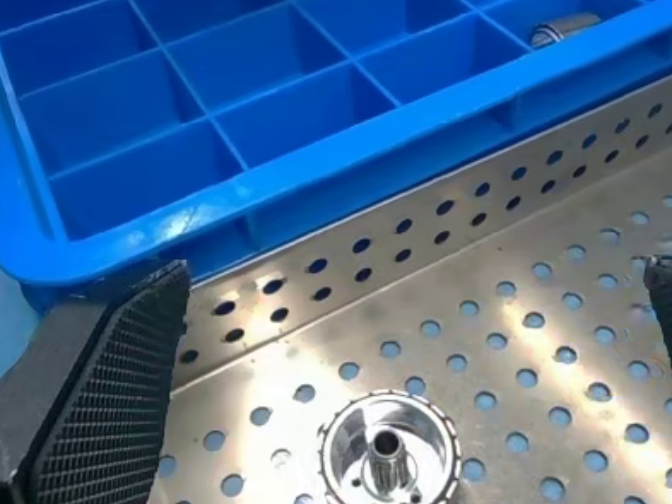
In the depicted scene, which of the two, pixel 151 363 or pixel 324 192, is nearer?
pixel 151 363

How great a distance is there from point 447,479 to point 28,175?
15.0cm

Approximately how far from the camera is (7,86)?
0.249m

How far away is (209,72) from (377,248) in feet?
0.385

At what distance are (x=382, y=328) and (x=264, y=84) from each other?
132 millimetres

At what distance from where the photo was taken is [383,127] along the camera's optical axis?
20.0cm

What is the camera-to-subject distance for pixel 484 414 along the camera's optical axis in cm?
20.9

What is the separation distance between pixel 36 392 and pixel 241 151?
0.635 ft

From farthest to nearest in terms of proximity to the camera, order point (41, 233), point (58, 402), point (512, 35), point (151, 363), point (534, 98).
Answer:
point (512, 35)
point (534, 98)
point (41, 233)
point (151, 363)
point (58, 402)

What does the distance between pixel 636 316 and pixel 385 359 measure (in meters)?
0.085

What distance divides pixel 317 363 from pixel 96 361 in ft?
0.504

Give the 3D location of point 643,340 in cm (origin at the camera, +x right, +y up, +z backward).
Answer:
(10.0, -2.9, -22.1)

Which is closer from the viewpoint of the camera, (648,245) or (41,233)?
(41,233)

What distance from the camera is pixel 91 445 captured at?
70 mm

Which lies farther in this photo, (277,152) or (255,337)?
(277,152)

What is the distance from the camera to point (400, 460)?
0.562 ft

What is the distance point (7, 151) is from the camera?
21.1 centimetres

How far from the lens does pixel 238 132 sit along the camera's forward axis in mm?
248

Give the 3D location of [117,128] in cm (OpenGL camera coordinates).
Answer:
(-9.0, 5.1, -27.8)

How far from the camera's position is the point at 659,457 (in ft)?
0.649

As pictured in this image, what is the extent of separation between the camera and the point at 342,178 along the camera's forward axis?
0.199 meters

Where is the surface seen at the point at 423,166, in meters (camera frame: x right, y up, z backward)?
(0.028, 0.027, -0.212)

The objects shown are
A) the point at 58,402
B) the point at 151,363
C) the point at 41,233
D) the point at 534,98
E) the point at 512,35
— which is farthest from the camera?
the point at 512,35
